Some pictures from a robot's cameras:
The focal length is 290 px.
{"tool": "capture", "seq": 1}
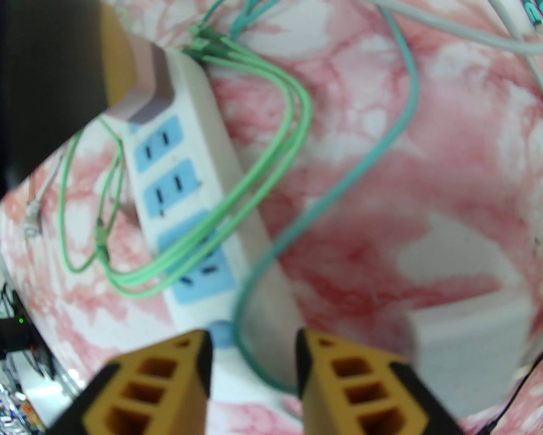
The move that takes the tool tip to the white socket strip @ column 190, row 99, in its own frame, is 1.2 inches left, 2.9 inches up and 2.9 inches forward.
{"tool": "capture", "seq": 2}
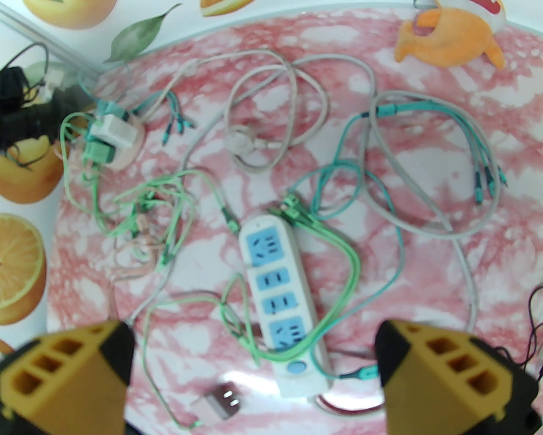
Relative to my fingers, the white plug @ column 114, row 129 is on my left.
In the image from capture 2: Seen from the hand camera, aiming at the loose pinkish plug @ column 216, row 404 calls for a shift down.
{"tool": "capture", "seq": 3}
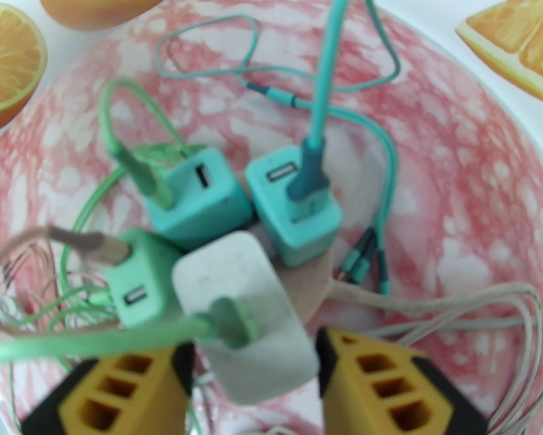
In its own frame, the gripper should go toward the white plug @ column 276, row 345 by 0.2 inches right and 0.5 inches up.
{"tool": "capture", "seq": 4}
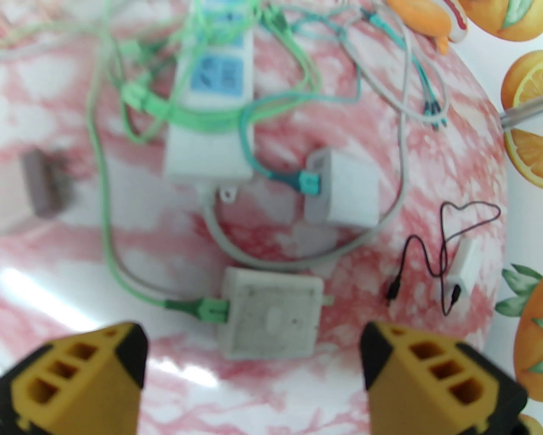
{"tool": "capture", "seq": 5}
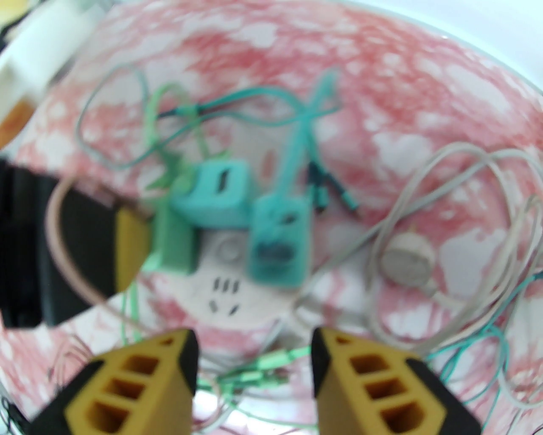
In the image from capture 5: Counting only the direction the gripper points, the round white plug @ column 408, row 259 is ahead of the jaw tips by 2.3 inches.
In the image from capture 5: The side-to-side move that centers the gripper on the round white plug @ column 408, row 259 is 3.5 inches right.
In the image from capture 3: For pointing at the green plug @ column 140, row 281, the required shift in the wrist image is up.
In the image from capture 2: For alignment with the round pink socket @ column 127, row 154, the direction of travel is left.
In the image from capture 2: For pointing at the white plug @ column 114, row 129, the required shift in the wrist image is up.
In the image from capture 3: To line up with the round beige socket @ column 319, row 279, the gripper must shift right.
